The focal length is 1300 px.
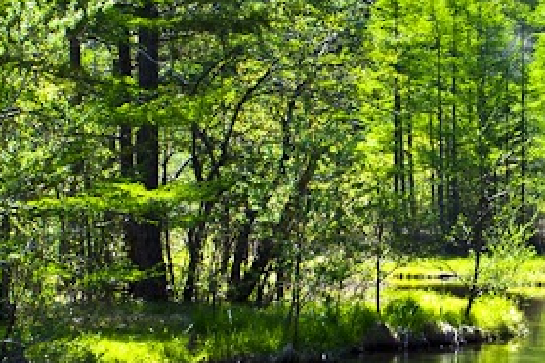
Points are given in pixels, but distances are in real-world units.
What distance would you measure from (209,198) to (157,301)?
3666 millimetres

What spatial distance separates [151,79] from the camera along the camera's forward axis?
84.7 feet

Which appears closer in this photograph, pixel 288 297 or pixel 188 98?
pixel 188 98

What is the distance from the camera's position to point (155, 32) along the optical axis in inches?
1023

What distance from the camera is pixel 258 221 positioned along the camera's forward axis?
25.0m

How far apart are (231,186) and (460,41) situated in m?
37.1

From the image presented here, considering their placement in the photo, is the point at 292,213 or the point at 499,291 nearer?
the point at 292,213

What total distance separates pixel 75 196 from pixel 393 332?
28.8ft

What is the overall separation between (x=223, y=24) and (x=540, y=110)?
41.2 m

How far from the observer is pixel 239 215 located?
81.1 ft

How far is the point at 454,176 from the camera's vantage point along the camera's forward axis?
163ft

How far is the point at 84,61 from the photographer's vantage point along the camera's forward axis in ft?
101

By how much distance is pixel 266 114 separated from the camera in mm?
27082

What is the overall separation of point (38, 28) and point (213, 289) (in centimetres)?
1039

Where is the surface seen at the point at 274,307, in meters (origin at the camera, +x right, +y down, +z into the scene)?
(0.04, 2.56, 26.38)

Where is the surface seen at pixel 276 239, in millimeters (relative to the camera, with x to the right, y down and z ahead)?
(75, 1096, 24776)

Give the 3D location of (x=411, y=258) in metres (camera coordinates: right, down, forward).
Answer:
(3.06, 1.70, 28.53)

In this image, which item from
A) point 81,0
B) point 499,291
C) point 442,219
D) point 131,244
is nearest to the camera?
point 81,0

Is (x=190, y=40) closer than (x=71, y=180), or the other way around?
(x=71, y=180)

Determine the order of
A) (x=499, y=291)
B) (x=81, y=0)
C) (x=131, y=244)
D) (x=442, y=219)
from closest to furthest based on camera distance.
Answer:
(x=81, y=0) → (x=131, y=244) → (x=499, y=291) → (x=442, y=219)

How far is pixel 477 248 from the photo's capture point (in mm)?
30052

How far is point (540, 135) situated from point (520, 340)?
124 ft

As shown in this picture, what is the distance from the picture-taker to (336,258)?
25.5 m
